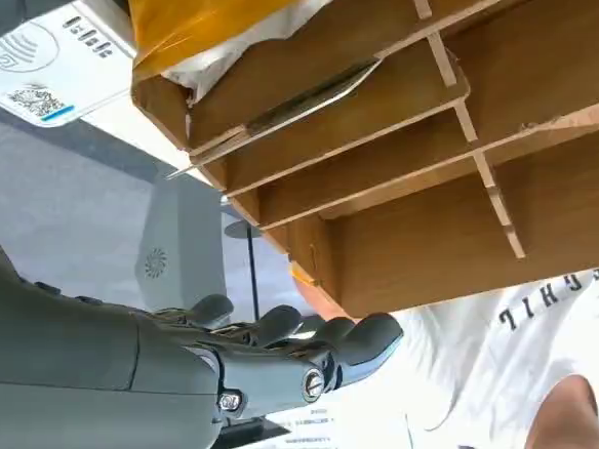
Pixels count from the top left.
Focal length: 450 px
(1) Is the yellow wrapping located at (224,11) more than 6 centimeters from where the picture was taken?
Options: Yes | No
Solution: Yes
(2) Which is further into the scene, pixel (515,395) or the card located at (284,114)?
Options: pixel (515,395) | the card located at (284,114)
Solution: pixel (515,395)
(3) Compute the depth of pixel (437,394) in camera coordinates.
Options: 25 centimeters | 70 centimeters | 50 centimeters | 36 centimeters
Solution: 70 centimeters
